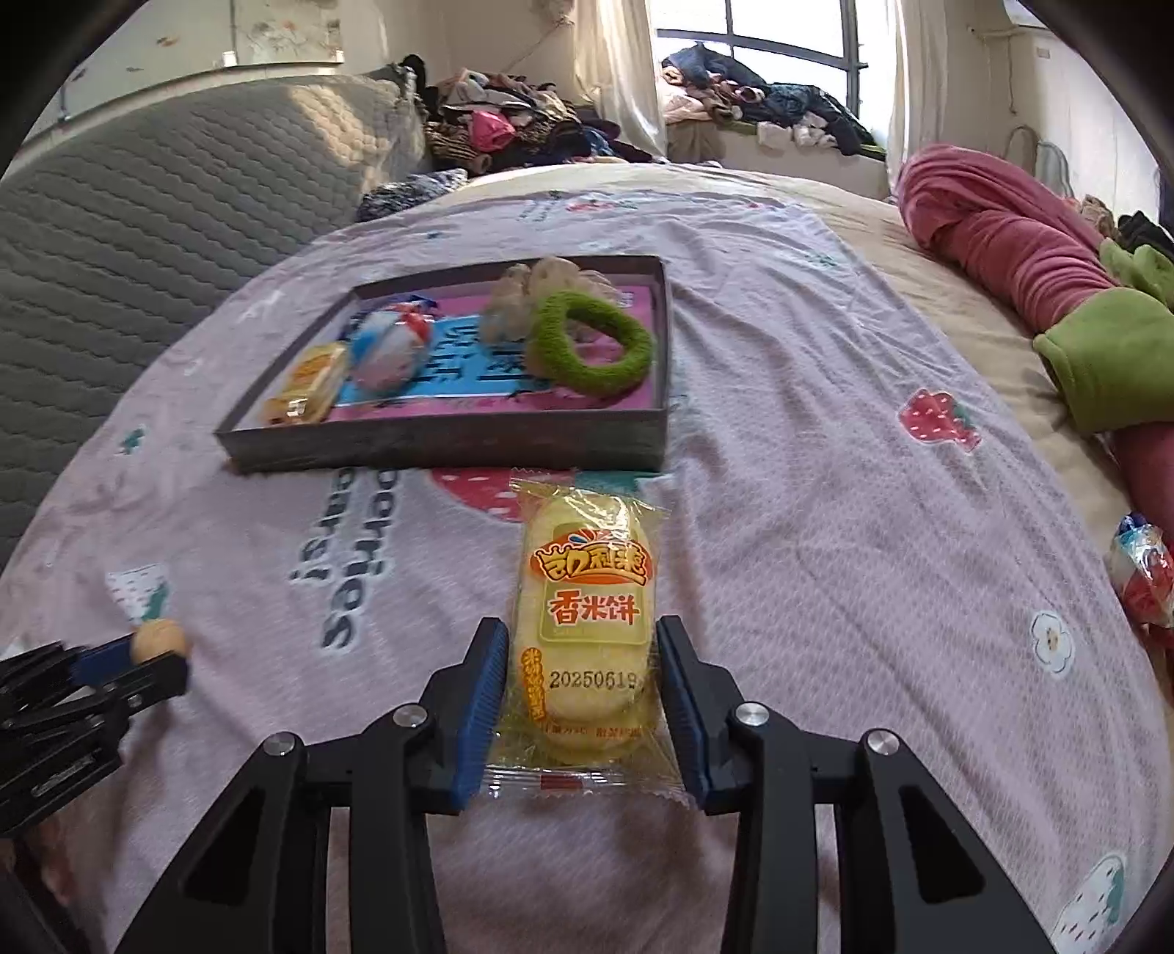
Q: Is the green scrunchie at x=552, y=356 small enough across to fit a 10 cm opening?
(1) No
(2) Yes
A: 2
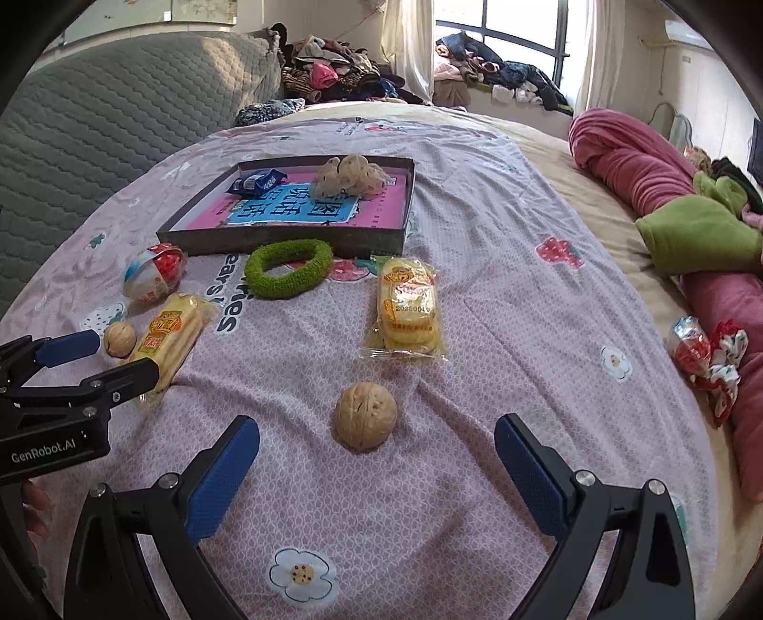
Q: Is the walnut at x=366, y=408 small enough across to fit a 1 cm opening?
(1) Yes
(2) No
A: 2
